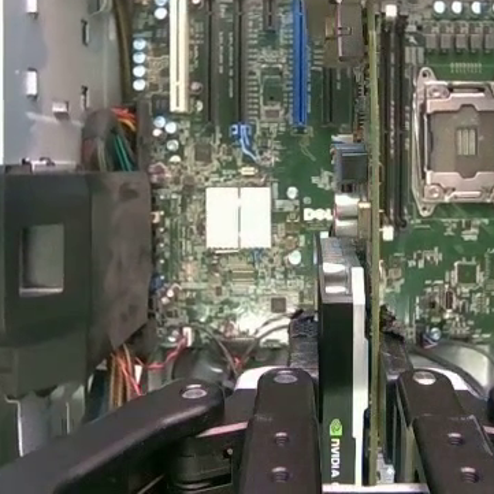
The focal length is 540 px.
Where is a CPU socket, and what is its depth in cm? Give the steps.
Position in the image: (467, 121)
Endpoints: (466, 82), (466, 201)
Apparent size = 201 - 82 = 119 px
Real size ~ 8.3 cm
Depth = focal length * real size / apparent size = 540 * 8.3 / 119 = 37.7 cm
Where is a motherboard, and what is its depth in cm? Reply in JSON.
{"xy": [255, 127], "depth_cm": 37.2}
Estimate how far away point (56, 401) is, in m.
0.27
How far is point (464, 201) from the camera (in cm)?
37.3
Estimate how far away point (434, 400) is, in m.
0.10
